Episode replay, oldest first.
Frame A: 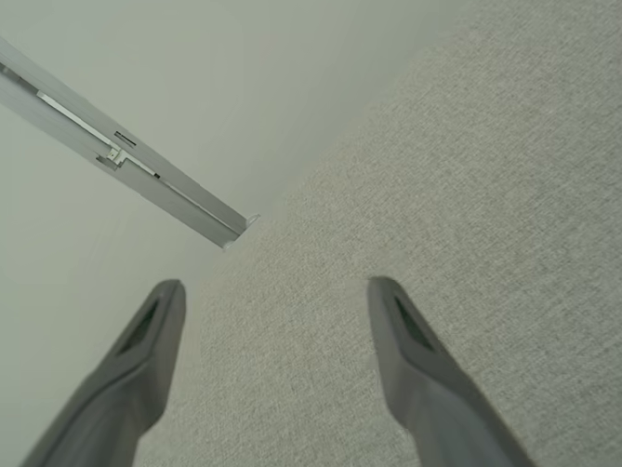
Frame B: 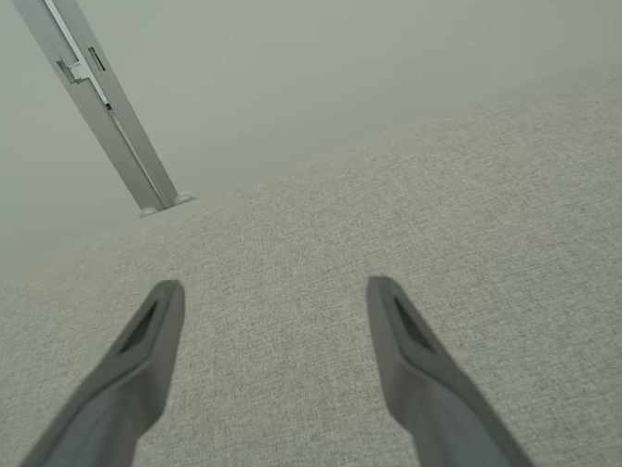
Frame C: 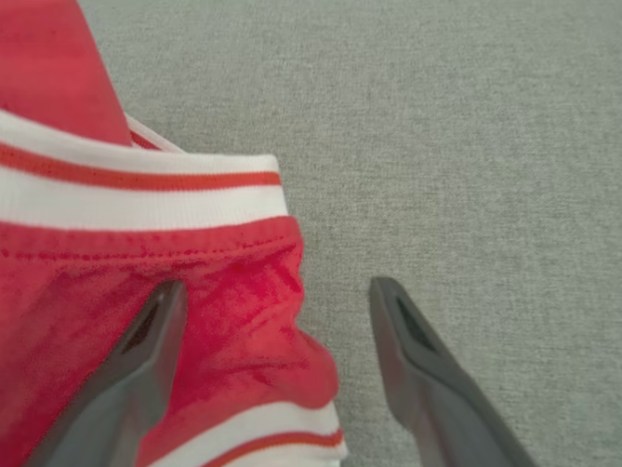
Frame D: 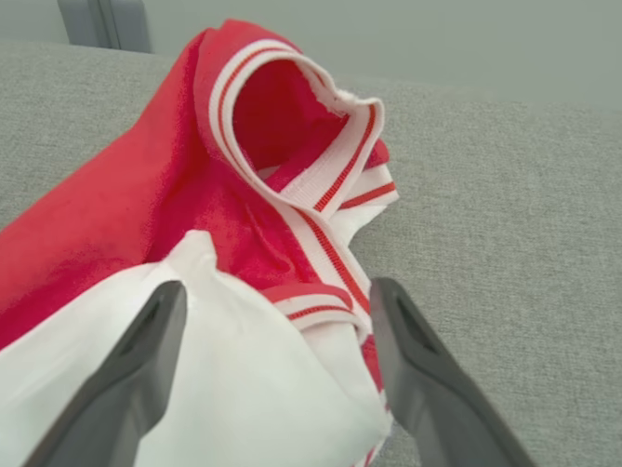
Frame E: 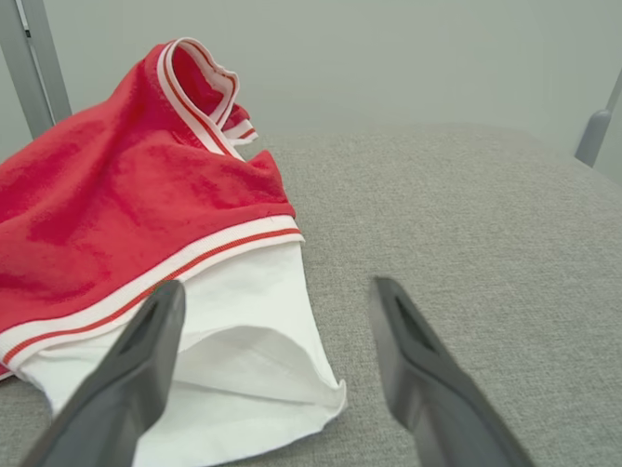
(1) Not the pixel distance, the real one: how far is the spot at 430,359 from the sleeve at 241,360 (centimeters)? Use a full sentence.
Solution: The distance of the spot at 430,359 from the sleeve at 241,360 is about 11 cm.
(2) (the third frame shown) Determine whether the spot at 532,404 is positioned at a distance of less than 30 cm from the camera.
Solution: yes
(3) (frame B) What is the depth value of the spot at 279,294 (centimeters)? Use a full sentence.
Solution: The spot at 279,294 appears at a camera distance of 28 cm.
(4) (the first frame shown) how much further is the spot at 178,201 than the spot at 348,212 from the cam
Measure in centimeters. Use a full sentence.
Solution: The spot at 178,201 sits deeper in the scene than the spot at 348,212, by 44 cm.
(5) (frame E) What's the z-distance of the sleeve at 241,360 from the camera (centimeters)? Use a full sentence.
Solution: The picture puts the sleeve at 241,360 at a depth of 18 cm.
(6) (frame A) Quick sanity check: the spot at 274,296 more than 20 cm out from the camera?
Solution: yes
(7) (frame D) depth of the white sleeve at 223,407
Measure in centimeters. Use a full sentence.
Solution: The estimated depth of the white sleeve at 223,407 from the camera is 11 cm.
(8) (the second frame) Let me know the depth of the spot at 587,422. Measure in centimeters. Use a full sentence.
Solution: The distance between the lens and the spot at 587,422 is 18 cm.
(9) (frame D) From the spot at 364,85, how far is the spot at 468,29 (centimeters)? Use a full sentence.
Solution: A string stretched from the spot at 364,85 to the spot at 468,29 would measure 36 cm.
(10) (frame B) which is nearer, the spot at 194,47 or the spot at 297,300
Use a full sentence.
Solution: Of the spot at 194,47 and the spot at 297,300, the lower depth value goes to the spot at 297,300.
